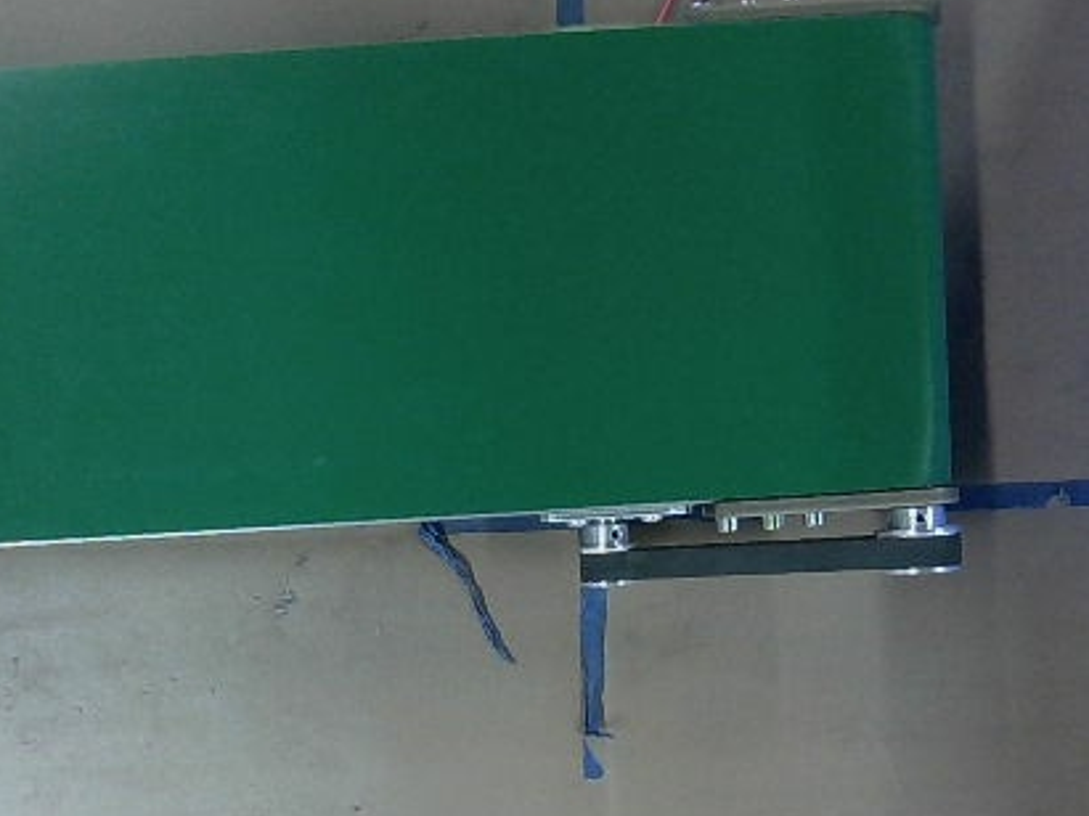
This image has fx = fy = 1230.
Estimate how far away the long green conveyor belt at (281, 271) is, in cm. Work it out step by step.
Physical size ≈ 14.8 cm
Edge pixels: (268, 53), (298, 524)
Size in the image = √((298 − 268)² + (524 − 53)²) = 472 px
Distance = focal length × physical size ÷ size in the image = 1230 × 14.8 ÷ 472 = 38.6 cm
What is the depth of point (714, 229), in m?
0.392
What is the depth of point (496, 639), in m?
0.472
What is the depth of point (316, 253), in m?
0.392
